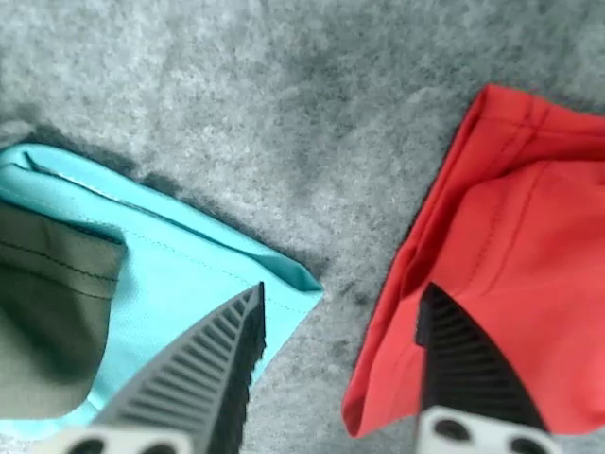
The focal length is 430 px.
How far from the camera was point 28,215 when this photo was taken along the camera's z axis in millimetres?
129

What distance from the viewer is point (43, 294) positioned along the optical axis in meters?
0.13

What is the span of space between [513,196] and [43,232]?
0.486 ft

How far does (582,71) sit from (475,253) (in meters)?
0.06

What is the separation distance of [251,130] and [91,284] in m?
0.07

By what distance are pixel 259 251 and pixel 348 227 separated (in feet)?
0.10

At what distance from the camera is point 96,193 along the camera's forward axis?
131mm

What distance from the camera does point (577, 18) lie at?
4.52 inches

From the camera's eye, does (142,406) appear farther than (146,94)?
No

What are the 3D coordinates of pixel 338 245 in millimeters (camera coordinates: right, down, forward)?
(14, 6, 154)

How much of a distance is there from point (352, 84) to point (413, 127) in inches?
0.93

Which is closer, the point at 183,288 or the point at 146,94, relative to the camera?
the point at 146,94

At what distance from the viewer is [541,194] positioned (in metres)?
0.14

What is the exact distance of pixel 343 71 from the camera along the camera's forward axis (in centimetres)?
11.9

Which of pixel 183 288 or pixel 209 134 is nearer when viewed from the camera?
pixel 209 134

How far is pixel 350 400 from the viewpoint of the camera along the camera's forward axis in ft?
0.65

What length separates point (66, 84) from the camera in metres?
0.12

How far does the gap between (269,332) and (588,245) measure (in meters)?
0.12

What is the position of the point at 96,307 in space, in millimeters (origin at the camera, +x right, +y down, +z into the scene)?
(-65, 25, 137)

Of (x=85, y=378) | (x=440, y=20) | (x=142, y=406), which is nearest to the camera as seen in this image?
(x=142, y=406)

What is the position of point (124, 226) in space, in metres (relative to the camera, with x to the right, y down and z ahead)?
(-0.057, -0.001, 0.137)

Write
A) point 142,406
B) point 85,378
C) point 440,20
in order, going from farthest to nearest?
1. point 85,378
2. point 440,20
3. point 142,406

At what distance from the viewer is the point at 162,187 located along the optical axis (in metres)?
0.14
